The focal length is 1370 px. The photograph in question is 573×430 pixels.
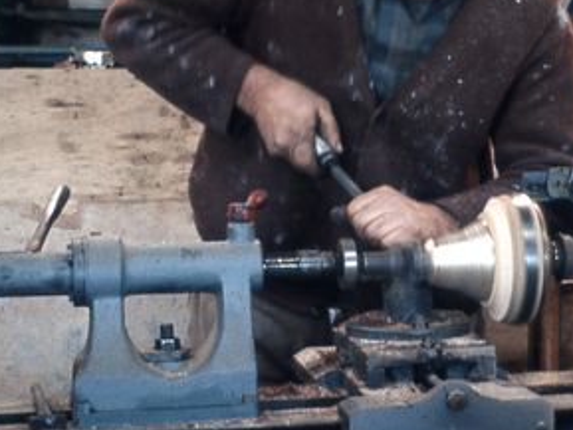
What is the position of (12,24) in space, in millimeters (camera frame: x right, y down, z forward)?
(-847, -594, 4389)

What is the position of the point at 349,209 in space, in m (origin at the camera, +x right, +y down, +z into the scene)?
(0.07, -0.01, 1.52)

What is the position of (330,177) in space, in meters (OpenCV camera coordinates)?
(0.06, -0.05, 1.85)

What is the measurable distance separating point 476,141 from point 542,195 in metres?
0.61

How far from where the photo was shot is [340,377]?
137cm

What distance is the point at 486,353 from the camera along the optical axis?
1.29m

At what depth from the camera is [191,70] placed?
1.82 m

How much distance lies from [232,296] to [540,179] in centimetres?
31

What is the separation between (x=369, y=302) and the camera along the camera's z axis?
187 centimetres

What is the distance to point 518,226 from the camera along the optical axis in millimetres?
1210

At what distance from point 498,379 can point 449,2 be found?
2.39ft

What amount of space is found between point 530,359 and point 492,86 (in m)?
0.61

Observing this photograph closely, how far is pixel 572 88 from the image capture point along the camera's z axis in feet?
6.23

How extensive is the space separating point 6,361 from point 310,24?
87cm

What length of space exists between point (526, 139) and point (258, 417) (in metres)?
0.77

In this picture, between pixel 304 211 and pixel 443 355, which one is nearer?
pixel 443 355

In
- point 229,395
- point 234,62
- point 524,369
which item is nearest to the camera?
point 229,395

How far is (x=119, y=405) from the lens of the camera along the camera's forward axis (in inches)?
48.0

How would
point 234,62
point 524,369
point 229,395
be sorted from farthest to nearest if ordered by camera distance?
1. point 524,369
2. point 234,62
3. point 229,395

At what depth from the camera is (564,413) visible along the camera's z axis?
4.11 feet

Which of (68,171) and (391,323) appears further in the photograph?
(68,171)

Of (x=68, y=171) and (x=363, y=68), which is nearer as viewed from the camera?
(x=363, y=68)

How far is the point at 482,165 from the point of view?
6.52 ft
